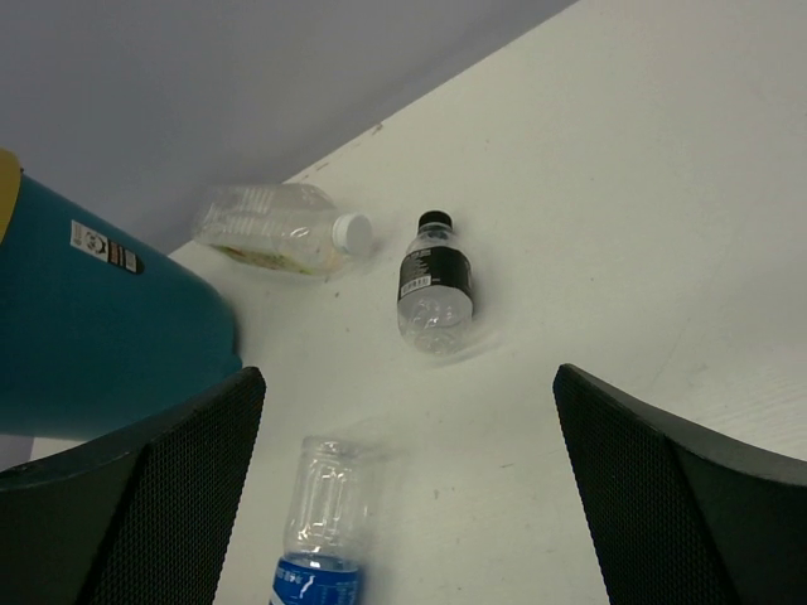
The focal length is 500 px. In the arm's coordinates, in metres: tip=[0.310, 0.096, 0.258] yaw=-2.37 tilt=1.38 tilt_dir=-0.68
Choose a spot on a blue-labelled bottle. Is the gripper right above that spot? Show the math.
Blue-labelled bottle: at (318, 570)
Spot straight below the gripper: (596, 475)
Error right in the picture ≈ -0.192 m
Error up in the picture ≈ -0.058 m
Picture right, in the arm's axes = (cos(yaw), sin(yaw)) = (cos(-2.37), sin(-2.37)) = (-0.717, -0.697)
Picture up, in the arm's axes = (-sin(yaw), cos(yaw)) = (0.697, -0.717)
Move = error right × picture right + error up × picture up = -0.192 × (-0.717, -0.697) + (-0.058) × (0.697, -0.717) = (0.097, 0.175) m
New position = tip + move = (0.310, 0.096) + (0.097, 0.175) = (0.407, 0.271) m
Length of the move = √(0.097² + 0.175²) = 0.200 m
Lined up (within 0.02 m)? 0.200 ≥ 0.02, so no
